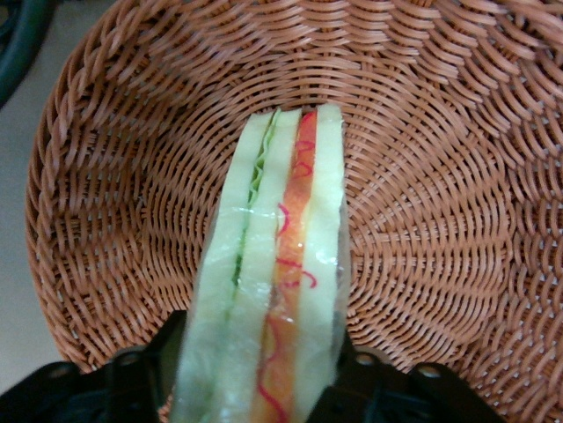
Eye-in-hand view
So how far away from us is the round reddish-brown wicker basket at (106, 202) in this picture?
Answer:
Depth: 7.6 in.
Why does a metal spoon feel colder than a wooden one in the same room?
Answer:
Metal conducts heat away from your hand faster than wood does.
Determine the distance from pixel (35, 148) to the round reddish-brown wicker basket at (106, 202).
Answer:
They're about 1.7 in apart.
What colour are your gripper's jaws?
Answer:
They are black.
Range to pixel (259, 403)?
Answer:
I'd estimate 4.2 in.
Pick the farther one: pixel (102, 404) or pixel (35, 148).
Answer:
Pixel (35, 148) is further away.
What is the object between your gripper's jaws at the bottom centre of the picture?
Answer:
It looks like a sandwich in clear wrapping.
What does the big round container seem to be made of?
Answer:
It seems to be made of woven wicker.
